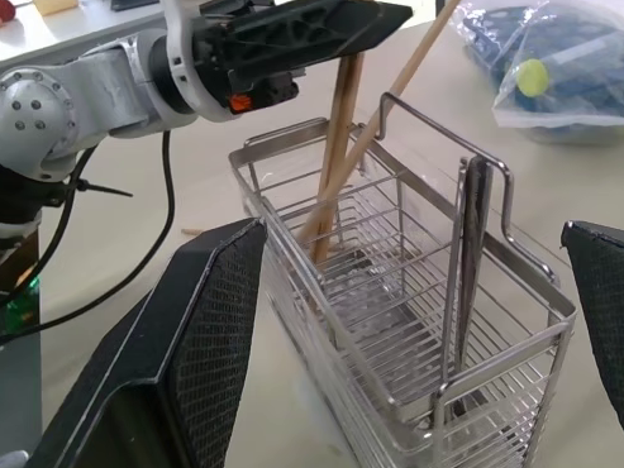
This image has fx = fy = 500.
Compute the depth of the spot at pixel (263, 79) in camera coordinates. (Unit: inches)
Approx. 10.4 inches.

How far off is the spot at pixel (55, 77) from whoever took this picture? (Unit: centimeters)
Approx. 28.5 centimeters.

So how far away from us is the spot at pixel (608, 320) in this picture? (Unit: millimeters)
Approx. 82 millimeters.

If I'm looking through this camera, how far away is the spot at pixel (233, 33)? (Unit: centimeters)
Approx. 24.7 centimeters.

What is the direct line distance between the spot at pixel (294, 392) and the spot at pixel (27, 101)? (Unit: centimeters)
Approx. 24.0 centimeters.

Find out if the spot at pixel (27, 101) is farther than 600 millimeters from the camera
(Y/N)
N.

